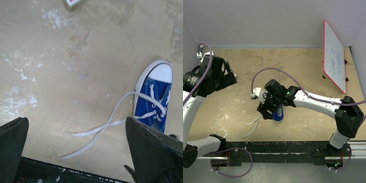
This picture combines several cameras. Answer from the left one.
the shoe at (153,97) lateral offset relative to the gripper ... Right by 18.3 centimetres
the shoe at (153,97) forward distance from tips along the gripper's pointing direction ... 19.2 centimetres
